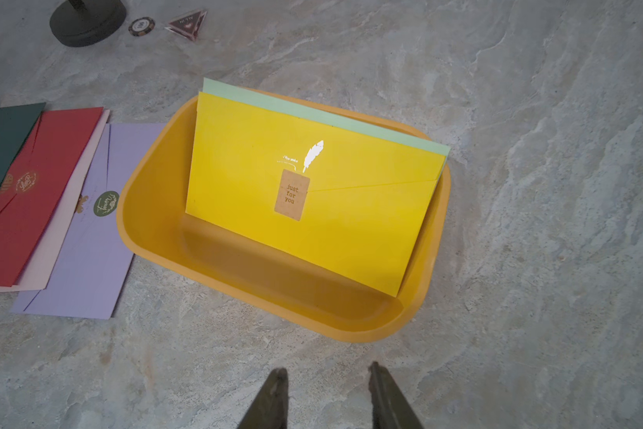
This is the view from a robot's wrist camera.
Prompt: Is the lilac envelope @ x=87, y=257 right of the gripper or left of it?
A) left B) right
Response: A)

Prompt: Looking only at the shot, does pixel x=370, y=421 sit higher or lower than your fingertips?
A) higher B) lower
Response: B)

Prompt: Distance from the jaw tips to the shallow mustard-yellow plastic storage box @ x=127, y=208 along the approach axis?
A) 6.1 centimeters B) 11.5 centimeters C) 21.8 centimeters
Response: B)

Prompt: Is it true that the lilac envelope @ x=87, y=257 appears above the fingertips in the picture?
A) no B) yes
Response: B)

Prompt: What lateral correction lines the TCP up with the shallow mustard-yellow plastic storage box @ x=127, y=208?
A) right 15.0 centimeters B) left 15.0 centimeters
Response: B)

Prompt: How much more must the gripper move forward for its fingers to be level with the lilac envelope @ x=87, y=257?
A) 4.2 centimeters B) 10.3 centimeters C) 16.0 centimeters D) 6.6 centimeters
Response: C)

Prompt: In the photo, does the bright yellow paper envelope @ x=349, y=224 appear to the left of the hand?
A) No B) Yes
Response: A)

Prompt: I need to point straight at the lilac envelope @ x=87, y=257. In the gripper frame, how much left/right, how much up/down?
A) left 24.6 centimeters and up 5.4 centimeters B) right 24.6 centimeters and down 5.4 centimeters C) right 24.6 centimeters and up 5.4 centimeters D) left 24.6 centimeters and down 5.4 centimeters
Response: D)

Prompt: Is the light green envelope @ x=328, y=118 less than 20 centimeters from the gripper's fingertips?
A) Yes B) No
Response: A)

